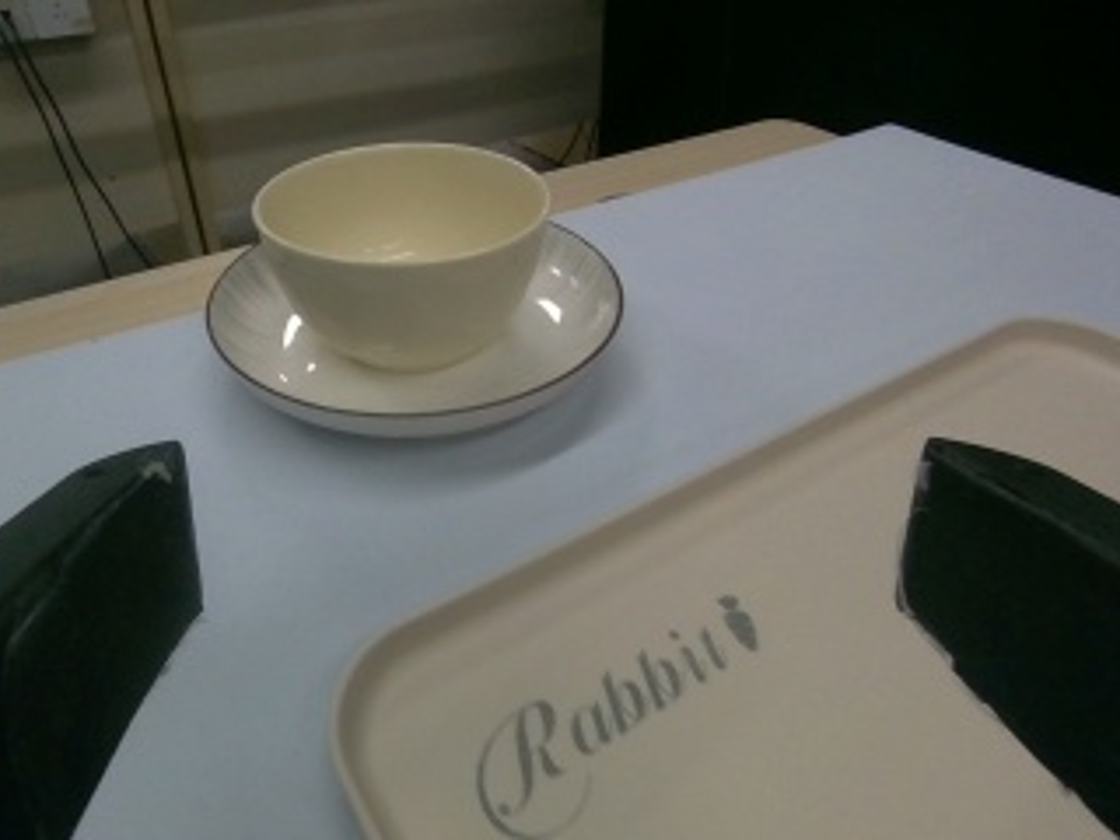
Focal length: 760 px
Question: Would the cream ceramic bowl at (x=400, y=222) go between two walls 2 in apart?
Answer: Nope.

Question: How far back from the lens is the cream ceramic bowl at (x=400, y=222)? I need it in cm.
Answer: 36.7 cm.

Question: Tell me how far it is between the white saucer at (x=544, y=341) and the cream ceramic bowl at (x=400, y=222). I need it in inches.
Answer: 3.7 in.

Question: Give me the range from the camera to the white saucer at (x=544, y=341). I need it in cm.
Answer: 34.5 cm.

